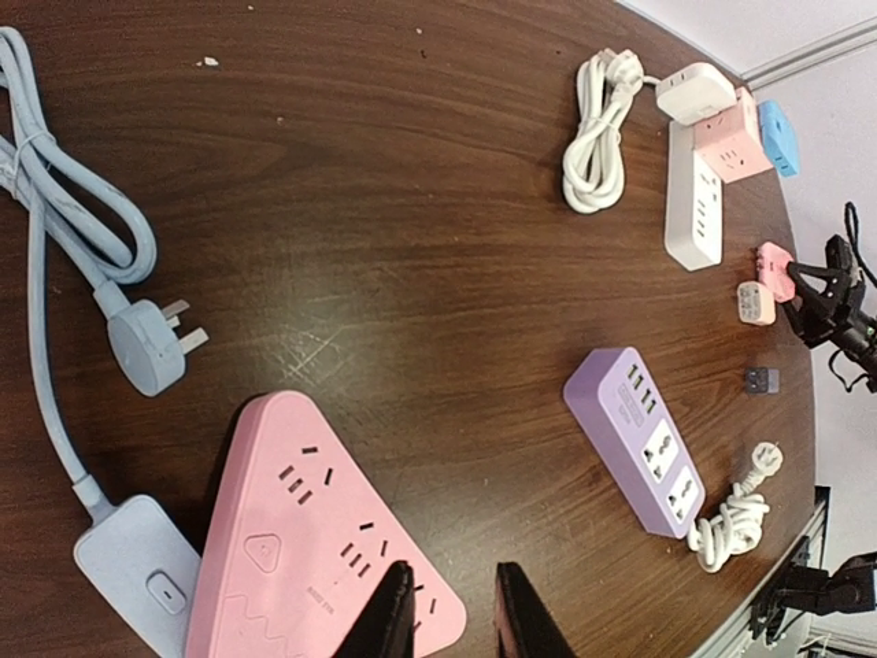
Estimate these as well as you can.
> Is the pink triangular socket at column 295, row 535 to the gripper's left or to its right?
left
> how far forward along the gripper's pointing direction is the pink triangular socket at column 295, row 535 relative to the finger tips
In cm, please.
5.3
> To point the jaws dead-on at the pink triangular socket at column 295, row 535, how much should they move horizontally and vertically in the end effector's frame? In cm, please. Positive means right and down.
(-6.2, 4.8)
